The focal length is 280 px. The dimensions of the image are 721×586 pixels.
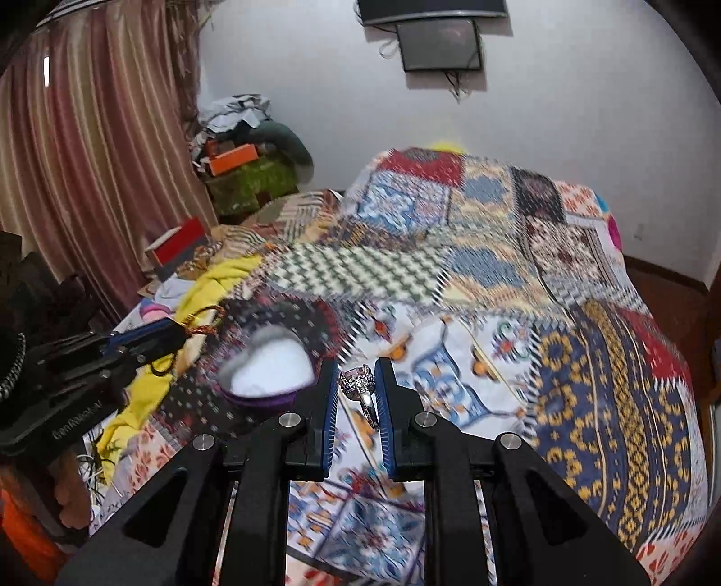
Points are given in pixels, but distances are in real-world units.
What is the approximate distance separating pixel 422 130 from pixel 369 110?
1.033ft

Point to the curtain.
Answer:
(90, 157)

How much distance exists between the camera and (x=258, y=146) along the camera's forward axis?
1.38 metres

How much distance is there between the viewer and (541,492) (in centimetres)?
4.5

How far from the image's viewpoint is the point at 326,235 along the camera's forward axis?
590 mm

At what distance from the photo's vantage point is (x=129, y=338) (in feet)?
0.43

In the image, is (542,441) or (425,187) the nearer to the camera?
(542,441)

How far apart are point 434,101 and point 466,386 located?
143.6 cm

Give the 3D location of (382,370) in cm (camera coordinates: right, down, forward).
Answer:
(1.2, 2.9, 10.8)

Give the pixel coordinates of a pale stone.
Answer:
(359, 383)

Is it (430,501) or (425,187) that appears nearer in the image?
(430,501)

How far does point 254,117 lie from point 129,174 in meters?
0.87

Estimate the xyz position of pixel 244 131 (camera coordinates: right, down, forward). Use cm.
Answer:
(-61.0, -95.9, 131.6)

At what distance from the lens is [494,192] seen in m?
0.61

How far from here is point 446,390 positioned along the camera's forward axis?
24.4 centimetres

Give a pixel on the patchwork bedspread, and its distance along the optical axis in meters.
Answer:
[495, 270], 0.365 meters

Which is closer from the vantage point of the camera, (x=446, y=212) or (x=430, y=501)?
(x=430, y=501)

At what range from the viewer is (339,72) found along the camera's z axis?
1.19 m

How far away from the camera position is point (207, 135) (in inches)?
54.86

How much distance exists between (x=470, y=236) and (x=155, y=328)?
49.5 cm
